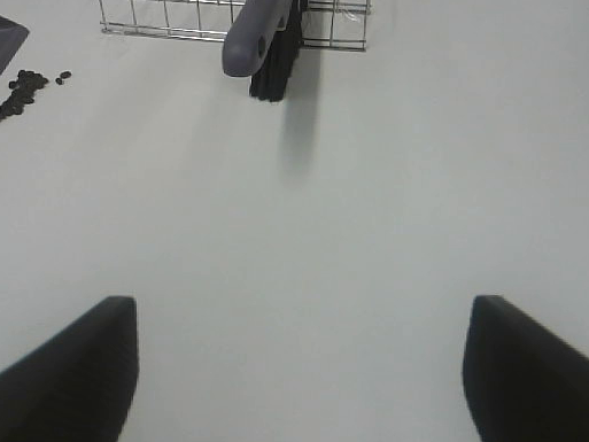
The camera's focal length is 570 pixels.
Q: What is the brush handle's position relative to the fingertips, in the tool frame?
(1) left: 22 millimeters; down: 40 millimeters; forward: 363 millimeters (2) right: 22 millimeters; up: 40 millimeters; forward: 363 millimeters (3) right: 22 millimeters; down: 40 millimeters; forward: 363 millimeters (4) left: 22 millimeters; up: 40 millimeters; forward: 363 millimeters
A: 4
